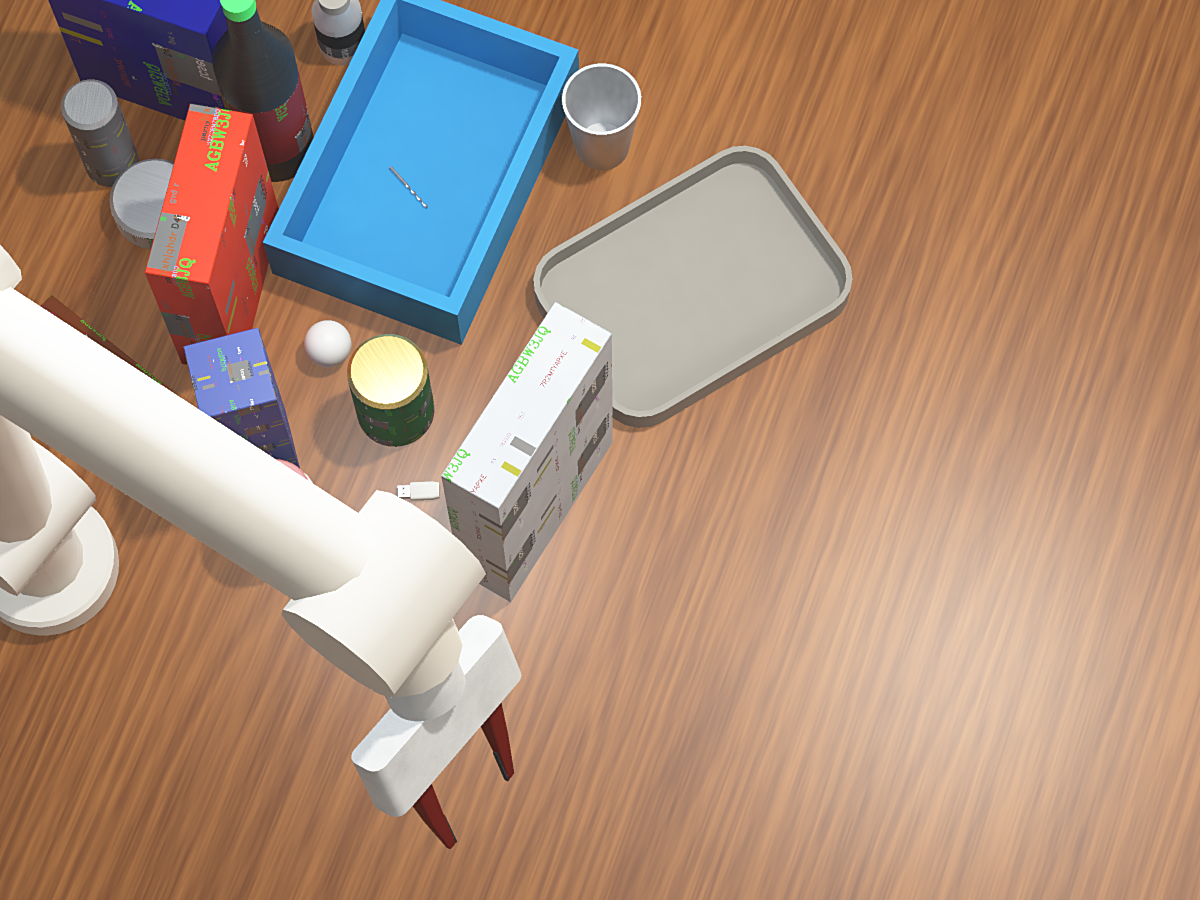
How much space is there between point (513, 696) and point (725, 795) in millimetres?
215

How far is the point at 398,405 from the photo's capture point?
99.32 inches

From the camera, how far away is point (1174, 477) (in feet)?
8.555

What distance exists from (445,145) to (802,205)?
0.358 meters

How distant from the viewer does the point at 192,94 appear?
2.671 meters

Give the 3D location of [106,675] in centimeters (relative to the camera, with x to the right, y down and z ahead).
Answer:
(-45.5, 20.8, 255.0)

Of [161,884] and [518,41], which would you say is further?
[518,41]

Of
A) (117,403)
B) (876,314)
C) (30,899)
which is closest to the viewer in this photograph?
(117,403)

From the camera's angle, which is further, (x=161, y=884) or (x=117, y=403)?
(x=161, y=884)

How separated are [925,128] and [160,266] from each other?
2.565 feet

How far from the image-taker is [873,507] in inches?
102.34

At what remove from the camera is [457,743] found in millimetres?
2074

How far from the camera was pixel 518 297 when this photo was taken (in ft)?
8.773

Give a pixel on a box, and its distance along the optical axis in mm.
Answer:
(241, 391), 2418 mm

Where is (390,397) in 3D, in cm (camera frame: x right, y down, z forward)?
(-19.1, -4.8, 252.2)

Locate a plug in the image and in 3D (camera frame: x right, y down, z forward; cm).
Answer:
(419,491), at (-17.0, 3.9, 260.0)

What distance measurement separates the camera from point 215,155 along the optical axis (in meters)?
2.482

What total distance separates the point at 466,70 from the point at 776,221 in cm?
34.7

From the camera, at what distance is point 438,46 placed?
9.064ft
